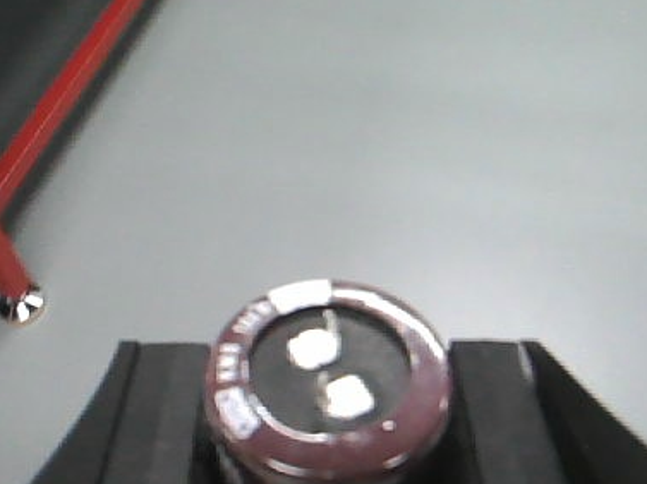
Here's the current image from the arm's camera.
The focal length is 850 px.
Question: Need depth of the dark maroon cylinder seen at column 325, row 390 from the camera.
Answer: The dark maroon cylinder seen at column 325, row 390 sits 123 mm from the camera.

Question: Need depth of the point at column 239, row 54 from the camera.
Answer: The point at column 239, row 54 sits 1812 mm from the camera.

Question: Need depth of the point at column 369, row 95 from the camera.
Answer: The point at column 369, row 95 sits 1703 mm from the camera.

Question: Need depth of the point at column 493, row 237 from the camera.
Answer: The point at column 493, row 237 sits 1469 mm from the camera.

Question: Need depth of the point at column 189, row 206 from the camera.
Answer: The point at column 189, row 206 sits 1555 mm from the camera.

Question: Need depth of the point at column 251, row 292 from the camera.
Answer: The point at column 251, row 292 sits 1433 mm from the camera.

